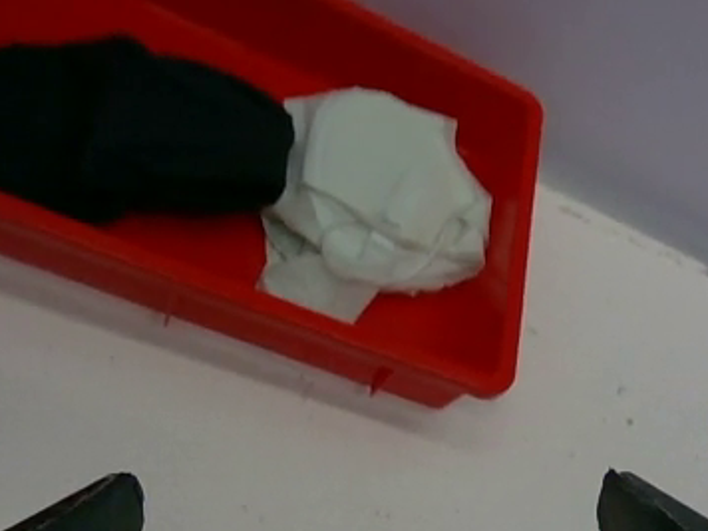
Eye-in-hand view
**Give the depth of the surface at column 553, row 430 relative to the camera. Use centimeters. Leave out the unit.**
57.8

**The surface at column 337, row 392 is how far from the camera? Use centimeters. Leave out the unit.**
53.3

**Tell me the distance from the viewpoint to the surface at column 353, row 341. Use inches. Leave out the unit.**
18.5

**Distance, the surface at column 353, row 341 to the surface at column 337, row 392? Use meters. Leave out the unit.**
0.076

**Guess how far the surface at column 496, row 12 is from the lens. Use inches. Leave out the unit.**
25.3

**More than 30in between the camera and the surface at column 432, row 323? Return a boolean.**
false

